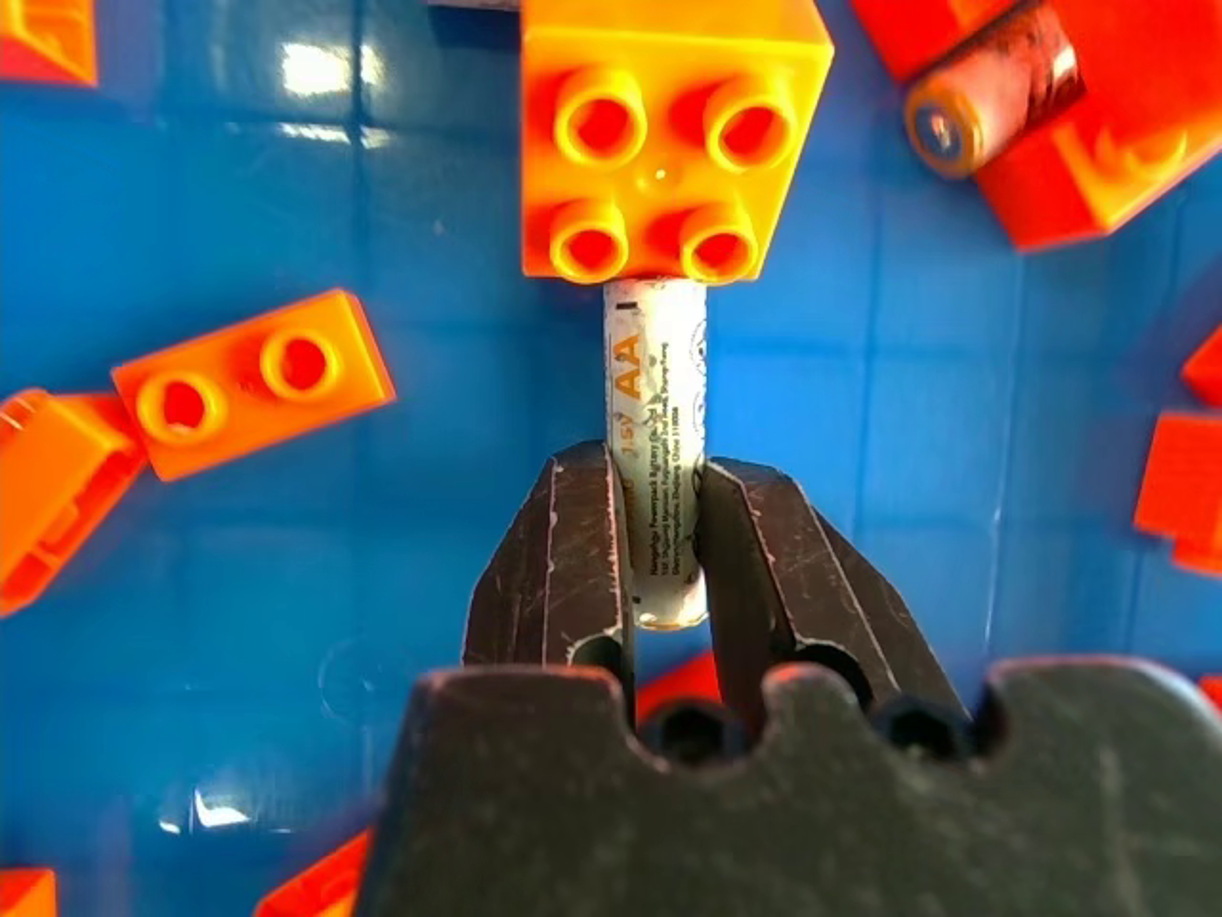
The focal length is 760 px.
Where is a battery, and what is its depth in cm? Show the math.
Position in the image: (655, 409)
Edges: (613, 454), (705, 454)
Span in pixels = 705 - 613 = 92 px
Physical span: about 1.3 cm
Distance = focal length * physical span / span in pixels = 760 * 1.3 / 92 = 10.7 cm
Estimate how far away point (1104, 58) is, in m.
0.09
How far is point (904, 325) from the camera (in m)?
0.12
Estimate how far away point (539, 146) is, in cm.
8.3
